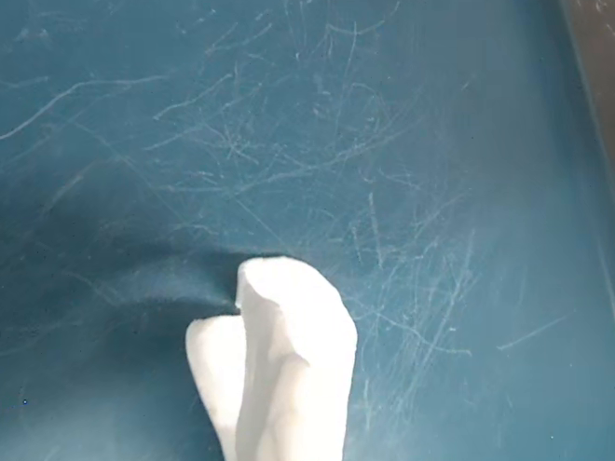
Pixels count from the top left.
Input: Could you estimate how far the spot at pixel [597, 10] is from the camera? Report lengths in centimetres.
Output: 30.4
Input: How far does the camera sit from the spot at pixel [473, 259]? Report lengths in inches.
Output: 9.5
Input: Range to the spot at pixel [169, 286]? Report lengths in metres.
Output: 0.186
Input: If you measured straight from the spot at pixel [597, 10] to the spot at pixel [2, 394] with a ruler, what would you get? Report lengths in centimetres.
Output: 29.9
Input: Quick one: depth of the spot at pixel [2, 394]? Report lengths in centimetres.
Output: 16.4
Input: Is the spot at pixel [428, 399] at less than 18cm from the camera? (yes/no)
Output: no
